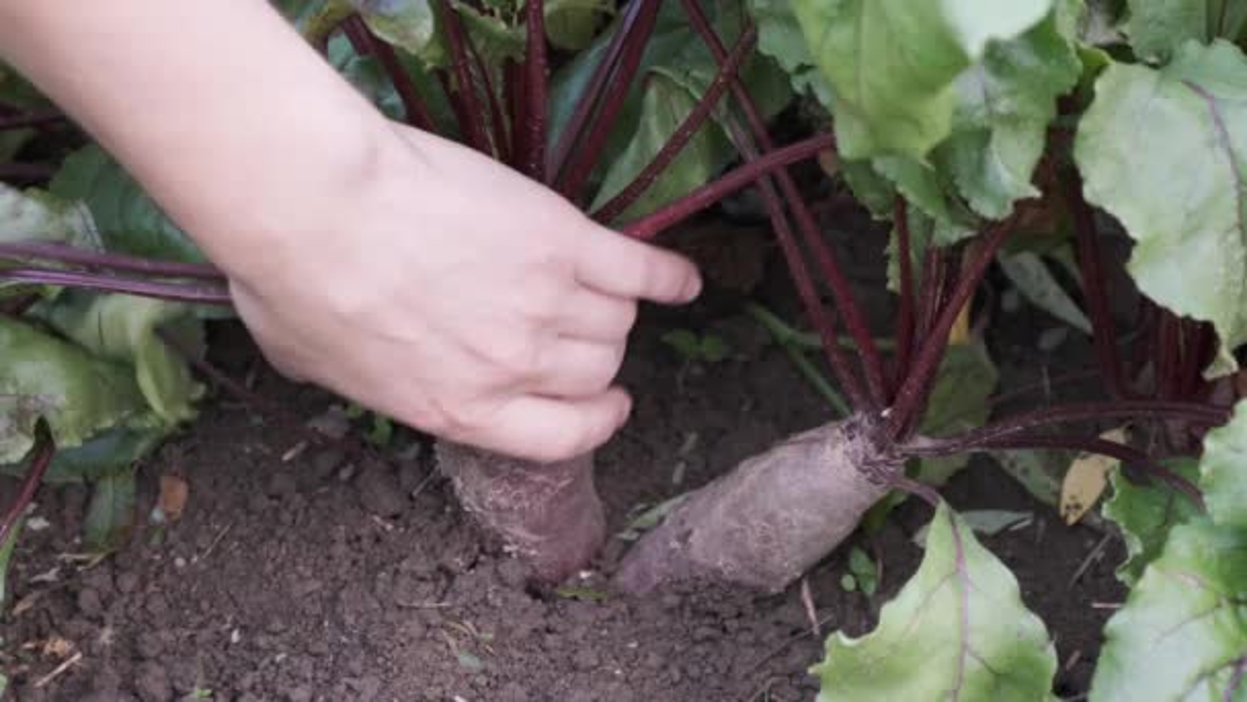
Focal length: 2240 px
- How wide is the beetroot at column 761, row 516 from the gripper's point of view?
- I'd say 3.0 centimeters.
